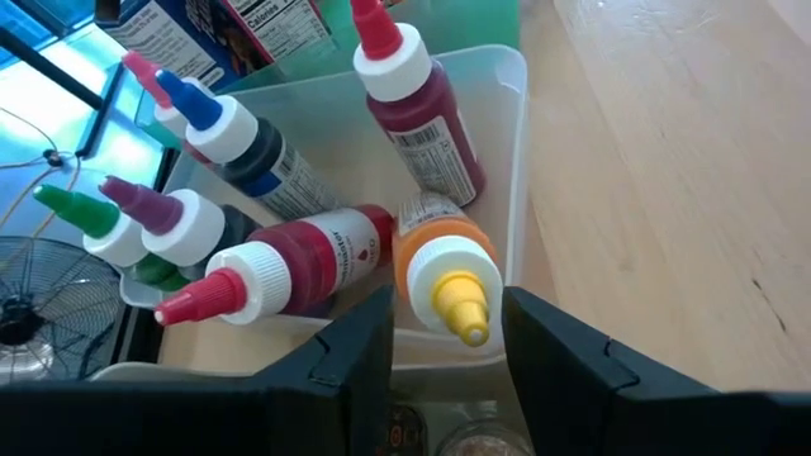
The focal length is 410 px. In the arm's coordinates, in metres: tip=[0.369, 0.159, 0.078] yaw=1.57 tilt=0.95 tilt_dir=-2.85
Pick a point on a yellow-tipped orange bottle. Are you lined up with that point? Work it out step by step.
Yellow-tipped orange bottle: at (446, 274)
Spot straight below the gripper: (446, 303)
Offset right in the image ≈ 0.001 m
Offset up in the image ≈ 0.008 m
Image right, in the arm's axes = (cos(yaw), sin(yaw)) = (cos(1.57), sin(1.57)) = (0.001, 1.000)
Image up, in the arm's axes = (-sin(yaw), cos(yaw)) = (-1.000, 0.001)
Move = offset right × image right + offset up × image up = 0.001 × (0.001, 1.000) + 0.008 × (-1.000, 0.001) = (-0.008, 0.001) m
Target = tip + move = (0.369, 0.159) + (-0.008, 0.001) = (0.361, 0.160) m
Distance to move = √((-0.008)² + 0.001²) = 0.008 m
Lined up (within 0.02 m)? 0.008 < 0.02, so yes
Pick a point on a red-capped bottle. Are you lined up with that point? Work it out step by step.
Red-capped bottle: at (285, 265)
Spot straight below the gripper: (446, 303)
Offset right in the image ≈ -0.059 m
Offset up in the image ≈ 0.024 m
Image right, in the arm's axes = (cos(yaw), sin(yaw)) = (cos(1.57), sin(1.57)) = (0.001, 1.000)
Image up, in the arm's axes = (-sin(yaw), cos(yaw)) = (-1.000, 0.001)
Move = offset right × image right + offset up × image up = -0.059 × (0.001, 1.000) + 0.024 × (-1.000, 0.001) = (-0.024, -0.059) m
Target = tip + move = (0.369, 0.159) + (-0.024, -0.059) = (0.345, 0.100) m
Distance to move = √((-0.024)² + (-0.059)²) = 0.064 m
Lined up (within 0.02 m)? 0.064 ≥ 0.02, so no
